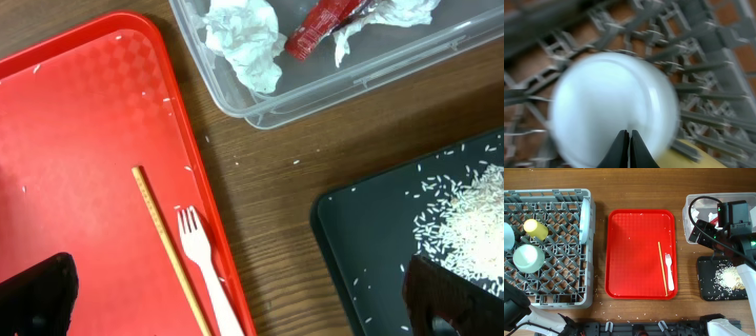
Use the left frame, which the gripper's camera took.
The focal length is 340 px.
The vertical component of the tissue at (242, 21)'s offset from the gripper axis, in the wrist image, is 1.8 inches up.
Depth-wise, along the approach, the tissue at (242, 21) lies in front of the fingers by 9.6 inches.
